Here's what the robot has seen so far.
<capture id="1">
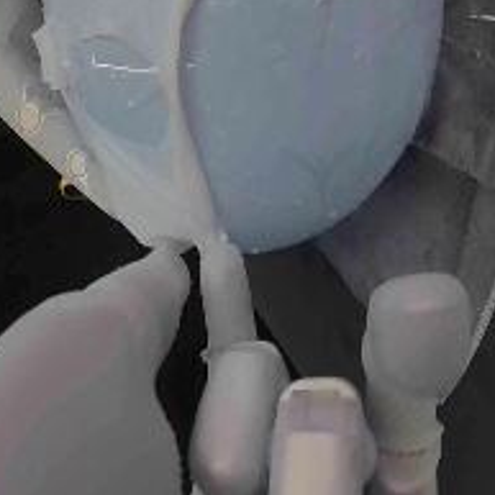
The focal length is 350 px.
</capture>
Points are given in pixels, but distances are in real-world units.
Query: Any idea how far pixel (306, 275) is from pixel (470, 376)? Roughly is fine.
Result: 15 centimeters
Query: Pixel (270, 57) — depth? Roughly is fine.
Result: 10 centimeters
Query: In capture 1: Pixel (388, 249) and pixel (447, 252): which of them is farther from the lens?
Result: pixel (388, 249)
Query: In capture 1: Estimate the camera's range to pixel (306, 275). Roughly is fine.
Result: 29 centimeters
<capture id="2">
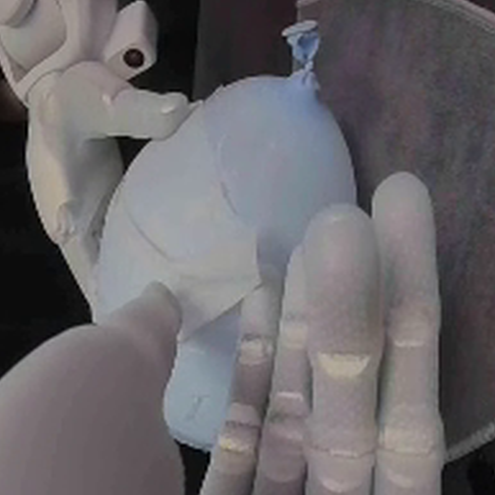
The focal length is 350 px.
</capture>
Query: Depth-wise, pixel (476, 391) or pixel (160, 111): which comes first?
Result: pixel (476, 391)
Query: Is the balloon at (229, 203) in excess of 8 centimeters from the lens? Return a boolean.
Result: true
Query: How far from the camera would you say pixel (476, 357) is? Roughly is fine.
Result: 14 centimeters
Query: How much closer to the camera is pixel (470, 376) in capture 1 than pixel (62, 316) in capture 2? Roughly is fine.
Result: 63 centimeters
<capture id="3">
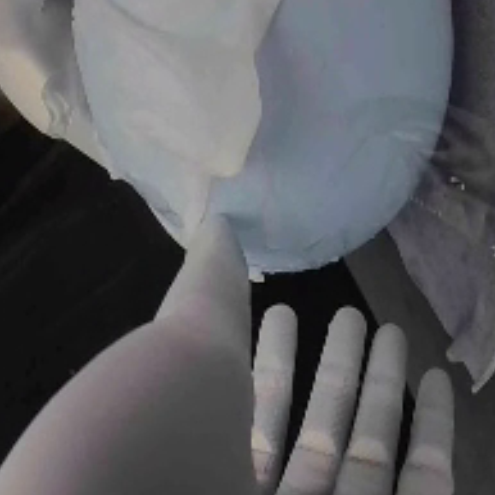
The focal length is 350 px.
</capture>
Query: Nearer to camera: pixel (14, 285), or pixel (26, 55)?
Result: pixel (26, 55)
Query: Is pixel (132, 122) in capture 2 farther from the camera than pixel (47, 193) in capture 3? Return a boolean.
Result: false
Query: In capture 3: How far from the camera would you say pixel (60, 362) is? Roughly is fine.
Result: 79 centimeters
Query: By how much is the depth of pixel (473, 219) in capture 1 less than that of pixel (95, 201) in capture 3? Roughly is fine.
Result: 82 centimeters
